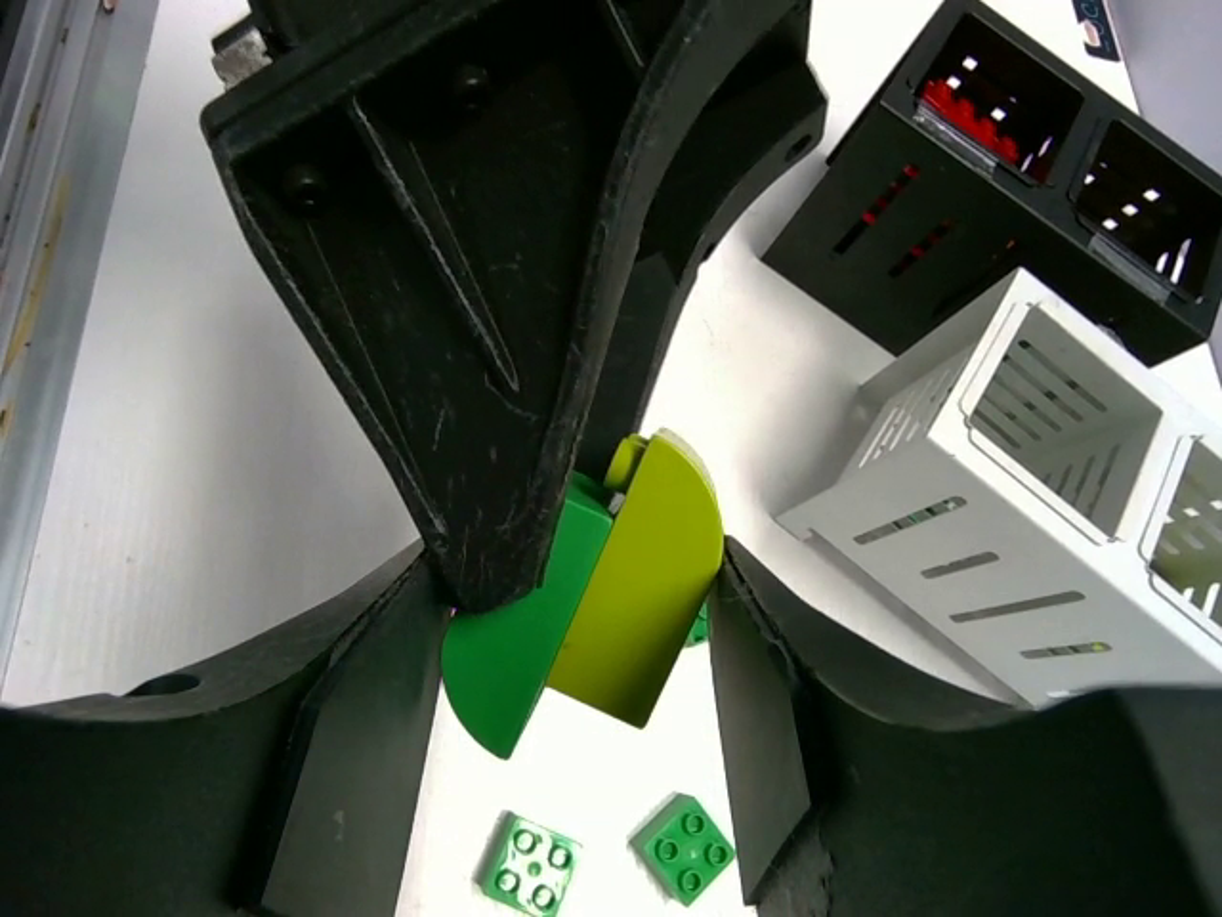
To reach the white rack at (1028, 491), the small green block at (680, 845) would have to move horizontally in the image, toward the right.
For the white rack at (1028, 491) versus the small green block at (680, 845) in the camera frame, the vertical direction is up.
